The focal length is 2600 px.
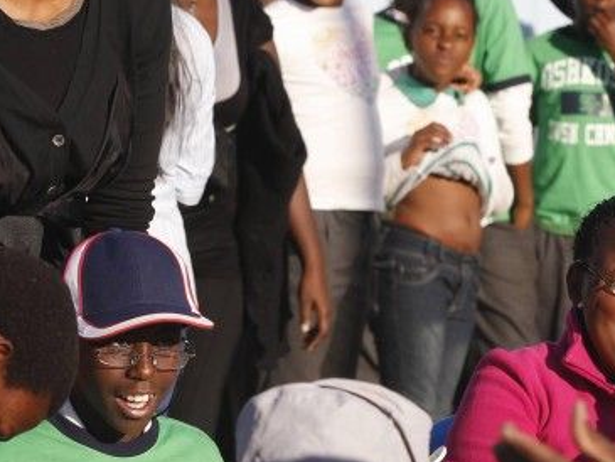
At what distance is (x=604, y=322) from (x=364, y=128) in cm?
335

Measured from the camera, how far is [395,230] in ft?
29.2

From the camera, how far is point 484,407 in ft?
17.4

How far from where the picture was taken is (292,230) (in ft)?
25.7

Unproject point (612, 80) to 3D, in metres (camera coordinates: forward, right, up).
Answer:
(9.47, 1.10, 0.55)

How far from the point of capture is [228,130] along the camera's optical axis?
24.0 feet

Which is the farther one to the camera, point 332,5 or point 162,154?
point 332,5

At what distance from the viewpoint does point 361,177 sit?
8.75 meters

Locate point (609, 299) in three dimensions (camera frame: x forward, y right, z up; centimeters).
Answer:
(550, 63, -14)

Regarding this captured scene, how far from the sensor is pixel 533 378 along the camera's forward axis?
17.6 ft

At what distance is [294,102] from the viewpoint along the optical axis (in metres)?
8.73

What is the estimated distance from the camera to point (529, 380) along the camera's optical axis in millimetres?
5372

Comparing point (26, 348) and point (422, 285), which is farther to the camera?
point (422, 285)

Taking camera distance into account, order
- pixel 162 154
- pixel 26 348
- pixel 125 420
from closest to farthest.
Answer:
pixel 26 348 → pixel 125 420 → pixel 162 154

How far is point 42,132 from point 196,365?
166 cm

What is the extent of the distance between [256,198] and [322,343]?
107 centimetres

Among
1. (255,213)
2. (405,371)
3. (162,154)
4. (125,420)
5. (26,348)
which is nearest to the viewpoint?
(26,348)

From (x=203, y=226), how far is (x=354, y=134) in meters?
1.72

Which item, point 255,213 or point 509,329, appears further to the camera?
point 509,329

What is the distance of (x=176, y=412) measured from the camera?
6674 mm

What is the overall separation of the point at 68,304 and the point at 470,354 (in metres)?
5.70

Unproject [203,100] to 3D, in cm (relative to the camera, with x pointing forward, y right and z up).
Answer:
(611, -25, 31)

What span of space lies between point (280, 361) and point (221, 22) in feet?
5.09
